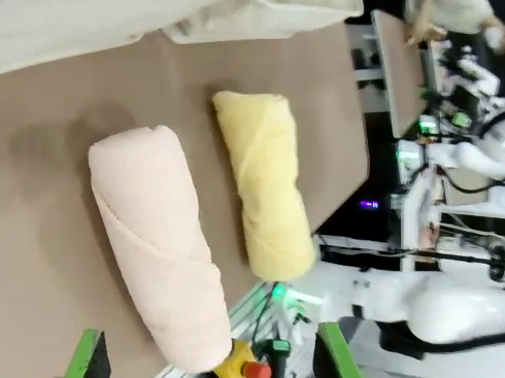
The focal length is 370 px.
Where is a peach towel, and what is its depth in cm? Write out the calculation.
Position in the image: (161, 246)
Endpoints: (119, 266), (204, 239)
Apparent size = √((204 − 119)² + (266 − 239)²) = 89 px
True size ≈ 7.1 cm
Distance = focal length × true size / apparent size = 370 × 7.1 / 89 = 29.5 cm
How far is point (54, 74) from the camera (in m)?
0.260
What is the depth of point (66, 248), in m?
0.285
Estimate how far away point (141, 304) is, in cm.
30.2
